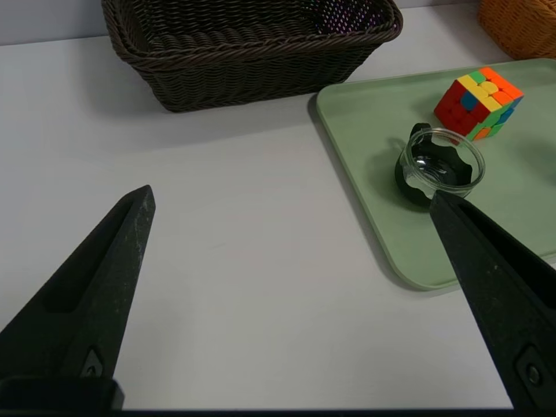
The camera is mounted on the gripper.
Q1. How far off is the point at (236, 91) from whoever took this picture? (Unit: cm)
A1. 41.7 centimeters from the camera.

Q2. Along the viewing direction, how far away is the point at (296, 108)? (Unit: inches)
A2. It's roughly 17.8 inches from the lens.

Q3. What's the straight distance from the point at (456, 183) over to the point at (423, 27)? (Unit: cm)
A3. I get 32.0 centimeters.

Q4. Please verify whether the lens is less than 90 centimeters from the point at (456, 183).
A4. Yep.

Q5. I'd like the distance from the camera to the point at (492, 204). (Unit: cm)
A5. 40.2 centimeters or so.

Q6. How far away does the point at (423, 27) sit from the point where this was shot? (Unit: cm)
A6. The depth is 57.5 centimeters.

